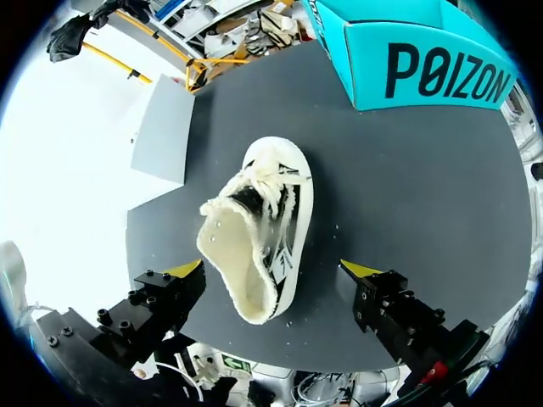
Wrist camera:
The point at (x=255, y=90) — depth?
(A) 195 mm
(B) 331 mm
B
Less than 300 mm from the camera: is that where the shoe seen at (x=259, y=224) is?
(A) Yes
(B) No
A
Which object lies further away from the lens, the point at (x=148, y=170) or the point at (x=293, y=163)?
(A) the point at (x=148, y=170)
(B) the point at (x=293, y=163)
A
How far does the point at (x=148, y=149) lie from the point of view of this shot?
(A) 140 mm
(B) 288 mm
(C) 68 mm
B
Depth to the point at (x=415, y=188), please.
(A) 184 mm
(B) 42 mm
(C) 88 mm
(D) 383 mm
A
